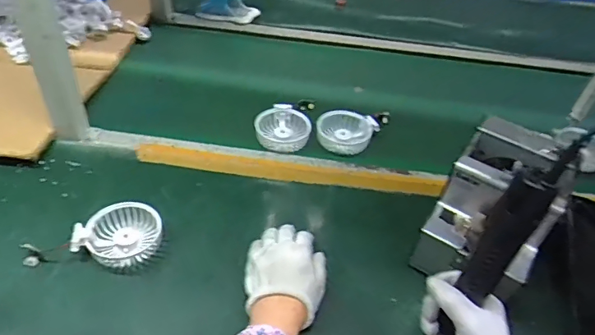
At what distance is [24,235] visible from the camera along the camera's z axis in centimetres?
59.1

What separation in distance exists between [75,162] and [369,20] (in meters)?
0.865

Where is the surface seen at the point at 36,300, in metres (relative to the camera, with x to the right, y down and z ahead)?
(-0.302, 0.153, 0.536)

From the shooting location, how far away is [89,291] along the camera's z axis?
21.78 inches

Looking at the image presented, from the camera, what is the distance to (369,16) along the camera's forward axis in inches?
48.71

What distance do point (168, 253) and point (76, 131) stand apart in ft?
0.828

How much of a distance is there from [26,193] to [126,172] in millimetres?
133

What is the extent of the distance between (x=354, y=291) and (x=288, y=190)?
0.193 m

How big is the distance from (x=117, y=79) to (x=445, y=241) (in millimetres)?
669

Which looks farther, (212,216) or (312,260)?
(212,216)

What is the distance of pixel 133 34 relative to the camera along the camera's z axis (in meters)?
0.912

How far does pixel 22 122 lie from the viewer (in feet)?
2.291

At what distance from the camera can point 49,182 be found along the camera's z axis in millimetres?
661

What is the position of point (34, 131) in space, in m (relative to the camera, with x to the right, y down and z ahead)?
(-0.390, -0.053, 0.689)

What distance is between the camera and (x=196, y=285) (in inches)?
22.15

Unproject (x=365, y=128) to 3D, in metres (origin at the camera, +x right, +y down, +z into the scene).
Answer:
(0.108, -0.062, 0.739)

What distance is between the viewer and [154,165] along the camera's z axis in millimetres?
697

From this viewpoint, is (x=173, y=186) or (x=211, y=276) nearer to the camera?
(x=211, y=276)

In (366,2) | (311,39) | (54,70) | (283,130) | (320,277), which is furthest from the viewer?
(366,2)

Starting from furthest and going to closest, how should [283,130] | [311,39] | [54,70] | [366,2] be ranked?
[366,2] > [311,39] > [283,130] > [54,70]

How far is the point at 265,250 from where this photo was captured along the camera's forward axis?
551mm

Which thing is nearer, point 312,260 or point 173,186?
point 312,260

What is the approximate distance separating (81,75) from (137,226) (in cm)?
39.6
